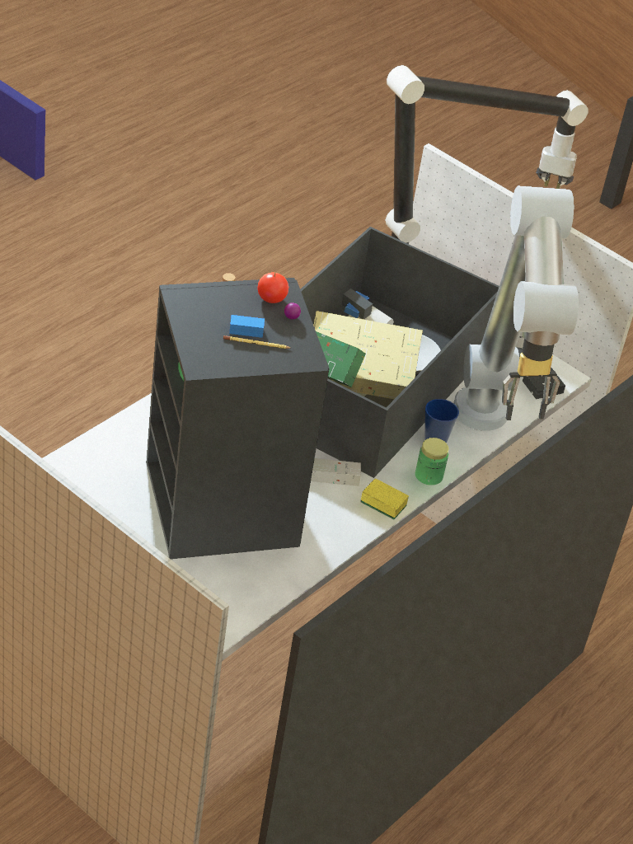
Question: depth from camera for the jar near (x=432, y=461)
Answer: 4.20 m

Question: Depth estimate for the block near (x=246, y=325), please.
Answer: 3.73 m

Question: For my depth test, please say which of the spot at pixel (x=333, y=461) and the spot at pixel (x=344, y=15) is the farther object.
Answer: The spot at pixel (x=344, y=15)

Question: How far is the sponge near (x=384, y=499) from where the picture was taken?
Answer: 4.15 m

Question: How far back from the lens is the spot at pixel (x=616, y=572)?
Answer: 5.42 m

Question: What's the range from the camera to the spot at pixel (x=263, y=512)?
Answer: 3.95 m

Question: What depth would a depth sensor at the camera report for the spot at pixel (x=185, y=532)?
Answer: 3.93 m

